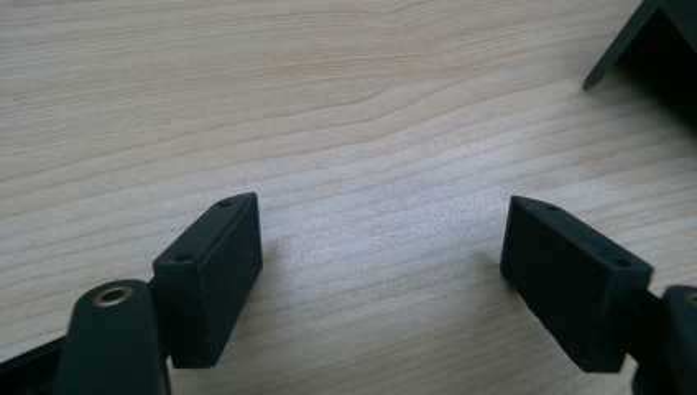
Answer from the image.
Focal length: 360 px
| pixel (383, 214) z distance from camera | 11.5 cm |
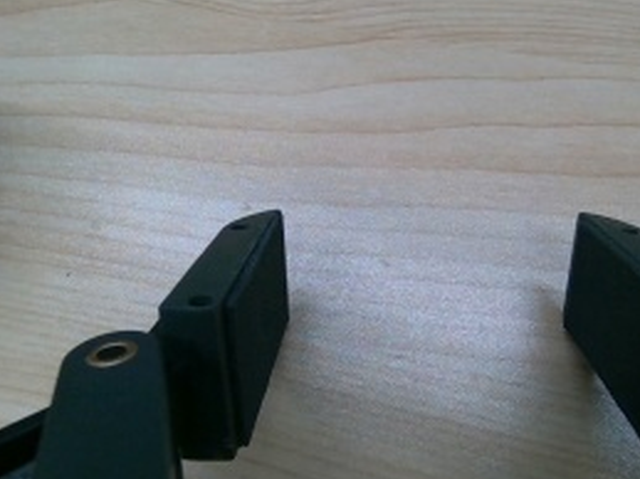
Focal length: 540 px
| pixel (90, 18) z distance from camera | 16.0 cm |
